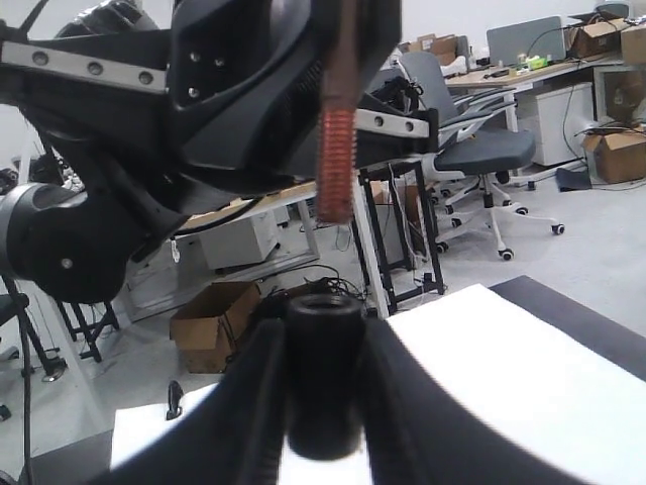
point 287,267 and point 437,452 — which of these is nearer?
point 437,452

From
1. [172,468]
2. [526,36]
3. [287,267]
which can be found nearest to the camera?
[172,468]

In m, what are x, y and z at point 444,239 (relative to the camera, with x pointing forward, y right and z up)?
(2.818, 0.689, -0.121)

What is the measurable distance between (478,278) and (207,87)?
2348 mm

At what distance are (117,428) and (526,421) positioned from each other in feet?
1.749

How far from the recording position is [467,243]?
2766mm

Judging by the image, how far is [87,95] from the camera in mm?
159

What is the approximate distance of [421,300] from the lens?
227.1 centimetres

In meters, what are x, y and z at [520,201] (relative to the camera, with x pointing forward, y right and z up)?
(3.191, 1.262, 0.109)

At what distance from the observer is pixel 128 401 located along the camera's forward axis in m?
2.058

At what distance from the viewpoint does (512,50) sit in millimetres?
3657

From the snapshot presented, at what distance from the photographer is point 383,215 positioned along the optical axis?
252.2cm

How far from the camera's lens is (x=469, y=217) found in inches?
115.93

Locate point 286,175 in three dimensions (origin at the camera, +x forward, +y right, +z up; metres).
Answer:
(0.171, -0.013, 0.015)

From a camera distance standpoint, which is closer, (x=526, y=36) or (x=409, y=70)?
(x=409, y=70)

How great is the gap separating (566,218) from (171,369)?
220.0 centimetres

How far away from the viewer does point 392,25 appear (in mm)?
118

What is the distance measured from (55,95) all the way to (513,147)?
2.643 meters

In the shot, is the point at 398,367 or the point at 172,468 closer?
the point at 172,468

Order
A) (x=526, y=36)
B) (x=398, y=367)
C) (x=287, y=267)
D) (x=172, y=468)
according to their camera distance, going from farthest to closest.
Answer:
(x=526, y=36)
(x=287, y=267)
(x=398, y=367)
(x=172, y=468)

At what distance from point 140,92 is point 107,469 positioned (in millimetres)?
614

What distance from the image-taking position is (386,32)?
117 mm

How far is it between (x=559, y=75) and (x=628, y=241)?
1.557 metres
